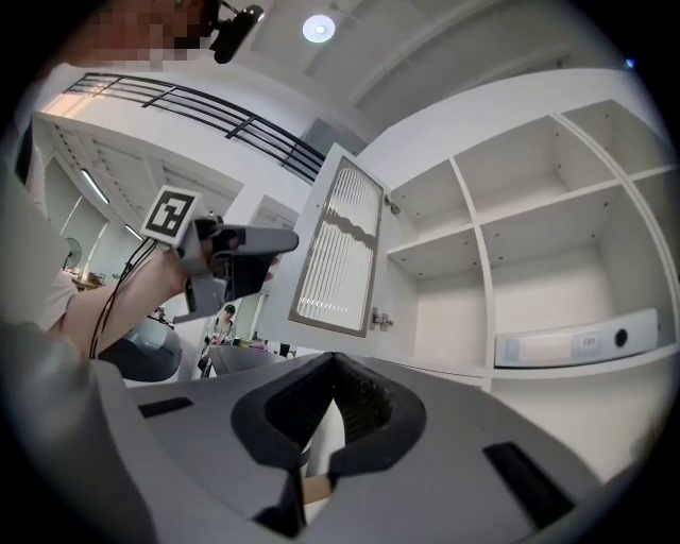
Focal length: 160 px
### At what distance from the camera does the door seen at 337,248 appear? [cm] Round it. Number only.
40

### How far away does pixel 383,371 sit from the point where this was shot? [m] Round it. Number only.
0.08

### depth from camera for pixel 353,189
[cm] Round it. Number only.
48

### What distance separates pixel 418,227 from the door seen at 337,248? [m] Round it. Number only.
0.53

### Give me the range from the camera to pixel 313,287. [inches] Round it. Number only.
13

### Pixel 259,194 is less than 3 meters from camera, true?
yes

